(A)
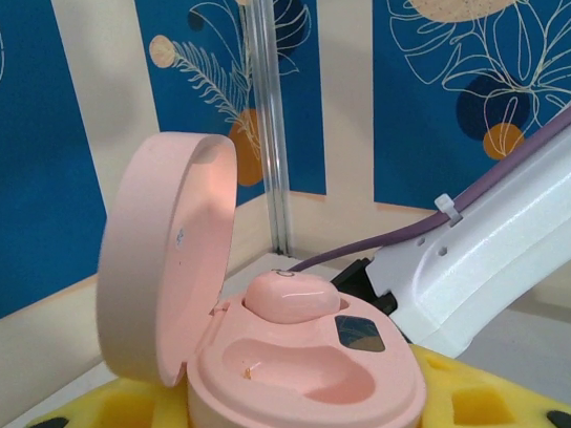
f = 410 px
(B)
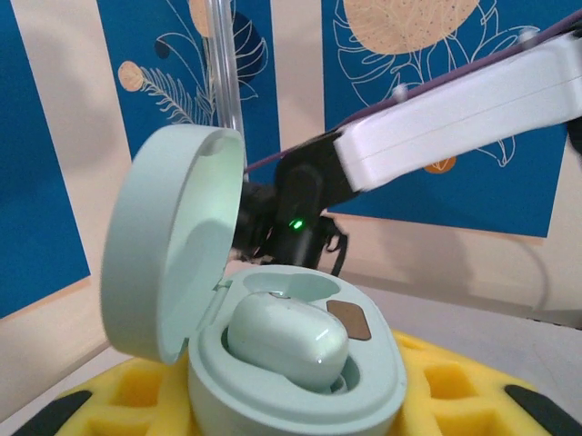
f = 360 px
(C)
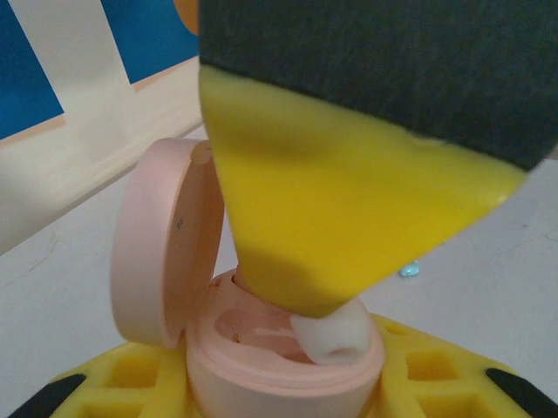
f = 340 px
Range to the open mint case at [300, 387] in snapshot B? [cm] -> ~5.8 cm
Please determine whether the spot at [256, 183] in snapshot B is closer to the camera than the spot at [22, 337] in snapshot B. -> yep
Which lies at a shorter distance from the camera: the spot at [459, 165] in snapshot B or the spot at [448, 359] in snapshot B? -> the spot at [448, 359] in snapshot B
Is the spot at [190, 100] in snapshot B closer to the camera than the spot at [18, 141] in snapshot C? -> nope
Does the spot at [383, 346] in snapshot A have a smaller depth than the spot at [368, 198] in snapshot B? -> yep
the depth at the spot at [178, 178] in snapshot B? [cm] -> ~5.5 cm
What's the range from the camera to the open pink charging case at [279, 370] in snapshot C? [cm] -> ~5.4 cm
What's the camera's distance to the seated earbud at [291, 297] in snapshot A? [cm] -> ~8.4 cm
